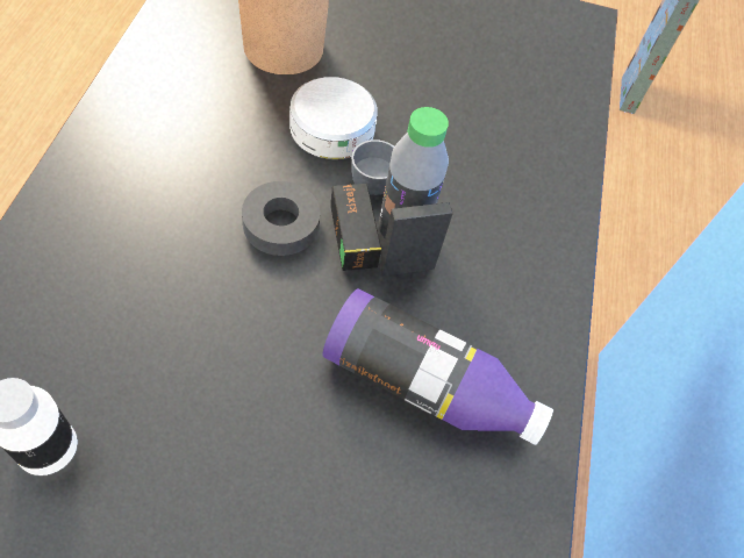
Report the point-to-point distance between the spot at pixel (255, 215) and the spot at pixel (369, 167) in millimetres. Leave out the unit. 128
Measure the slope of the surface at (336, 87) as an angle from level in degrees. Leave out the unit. 0
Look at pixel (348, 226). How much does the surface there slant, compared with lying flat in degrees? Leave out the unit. 0
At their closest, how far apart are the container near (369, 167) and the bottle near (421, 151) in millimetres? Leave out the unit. 14
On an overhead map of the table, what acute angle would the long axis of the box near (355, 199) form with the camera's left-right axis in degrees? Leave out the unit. 80
